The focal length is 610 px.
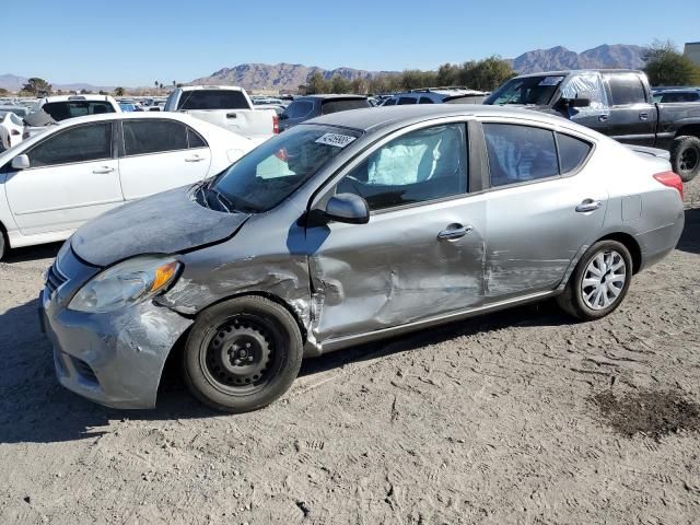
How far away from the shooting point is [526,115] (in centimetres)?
434

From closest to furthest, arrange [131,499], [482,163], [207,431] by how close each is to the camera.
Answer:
[131,499] < [207,431] < [482,163]

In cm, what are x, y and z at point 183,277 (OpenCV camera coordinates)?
(-88, 8, 321)

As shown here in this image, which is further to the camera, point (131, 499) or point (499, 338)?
point (499, 338)

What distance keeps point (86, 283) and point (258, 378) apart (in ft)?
3.50

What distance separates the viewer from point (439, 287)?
3.90 m

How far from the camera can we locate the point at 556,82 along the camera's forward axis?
9531mm

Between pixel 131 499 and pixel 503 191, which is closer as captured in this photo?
pixel 131 499

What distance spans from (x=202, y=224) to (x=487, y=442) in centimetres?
198

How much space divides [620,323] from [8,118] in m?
11.8

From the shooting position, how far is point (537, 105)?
9.40 meters

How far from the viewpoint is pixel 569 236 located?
14.0 feet

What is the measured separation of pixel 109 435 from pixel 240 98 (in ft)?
38.1

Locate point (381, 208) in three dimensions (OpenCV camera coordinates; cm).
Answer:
(19, -33, 370)

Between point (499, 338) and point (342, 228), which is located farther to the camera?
point (499, 338)

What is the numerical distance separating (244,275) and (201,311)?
0.29m

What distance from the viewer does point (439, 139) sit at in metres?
3.96

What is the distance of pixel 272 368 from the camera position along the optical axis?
3.49m

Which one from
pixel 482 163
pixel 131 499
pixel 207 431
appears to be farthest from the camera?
pixel 482 163

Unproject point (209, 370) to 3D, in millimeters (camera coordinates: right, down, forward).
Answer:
(-775, 594, 3367)

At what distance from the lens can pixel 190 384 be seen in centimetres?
331

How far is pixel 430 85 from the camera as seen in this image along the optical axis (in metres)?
62.3

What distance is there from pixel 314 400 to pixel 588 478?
1543 millimetres
